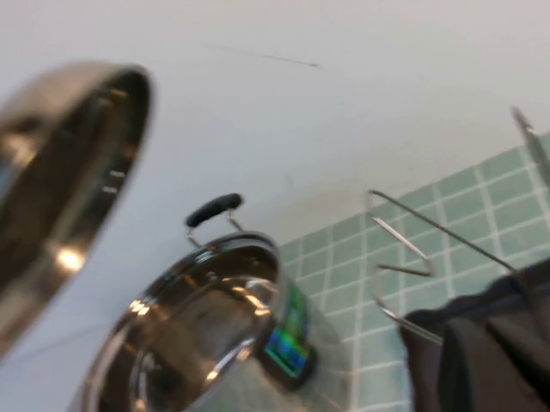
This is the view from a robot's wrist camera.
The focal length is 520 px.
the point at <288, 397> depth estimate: 41 centimetres
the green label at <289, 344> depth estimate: 42 centimetres
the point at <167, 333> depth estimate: 58 centimetres
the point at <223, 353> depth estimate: 57 centimetres
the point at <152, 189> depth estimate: 73 centimetres
